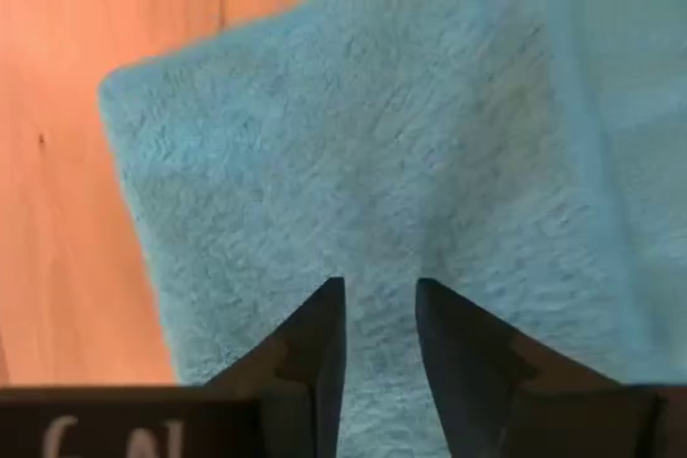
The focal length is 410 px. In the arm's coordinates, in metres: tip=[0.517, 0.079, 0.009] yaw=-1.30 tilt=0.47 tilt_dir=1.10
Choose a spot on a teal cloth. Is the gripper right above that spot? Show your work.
Teal cloth: at (480, 144)
Where the gripper would land: (383, 297)
Gap right in the picture ≈ 0.024 m
Gap up in the picture ≈ 0.039 m
Picture right, in the arm's axes = (cos(yaw), sin(yaw)) = (cos(-1.30), sin(-1.30)) = (0.267, -0.964)
Picture up, in the arm's axes = (-sin(yaw), cos(yaw)) = (0.964, 0.267)
Move = gap right * picture right + gap up * picture up = 0.024 * (0.267, -0.964) + 0.039 * (0.964, 0.267) = (0.044, -0.013) m
Goal = tip + move = (0.517, 0.079) + (0.044, -0.013) = (0.561, 0.066) m
Length of the move = sqrt(0.044^2 + (-0.013)^2) = 0.046 m
Lined up (within 0.02 m)? 0.046 >= 0.02, so no
